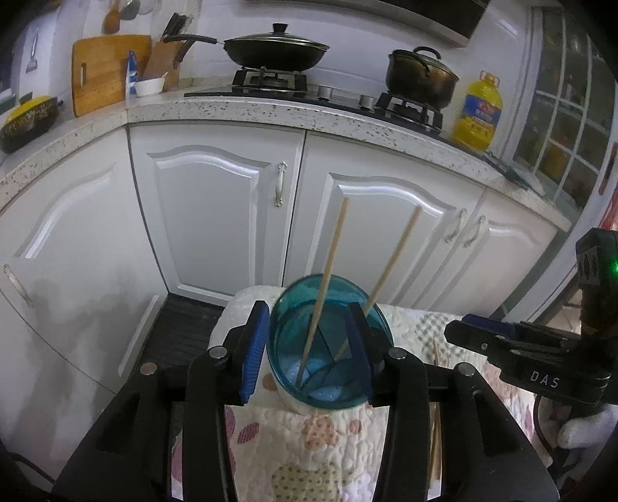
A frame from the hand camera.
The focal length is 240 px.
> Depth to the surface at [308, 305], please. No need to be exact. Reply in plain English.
Approximately 23 centimeters.
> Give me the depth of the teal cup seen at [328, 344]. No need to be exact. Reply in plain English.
That's 23 centimeters.
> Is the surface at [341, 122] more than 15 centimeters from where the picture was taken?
yes
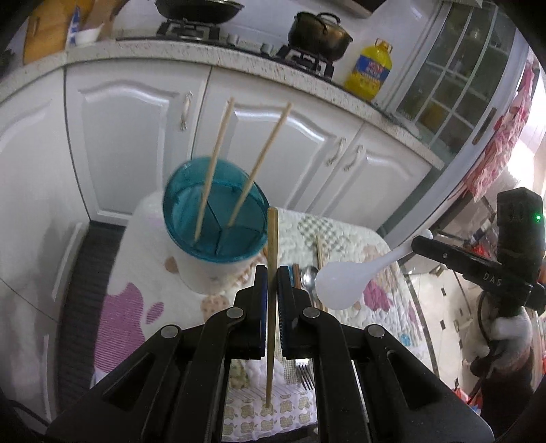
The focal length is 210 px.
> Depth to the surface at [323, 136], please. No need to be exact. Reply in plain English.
Approximately 56 centimeters.
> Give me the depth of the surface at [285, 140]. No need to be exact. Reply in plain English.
That's 56 centimeters.
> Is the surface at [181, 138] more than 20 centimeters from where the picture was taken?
yes
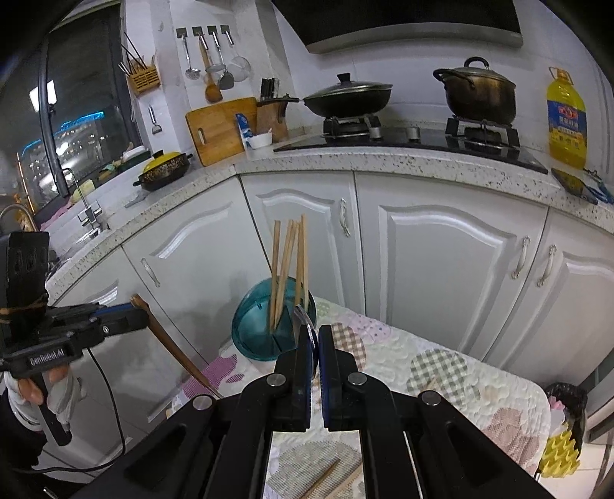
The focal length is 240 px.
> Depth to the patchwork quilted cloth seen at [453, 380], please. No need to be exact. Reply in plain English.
Approximately 29 centimeters.
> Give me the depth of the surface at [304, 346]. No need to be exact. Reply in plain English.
That's 10 centimeters.
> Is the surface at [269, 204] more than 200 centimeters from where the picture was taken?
no
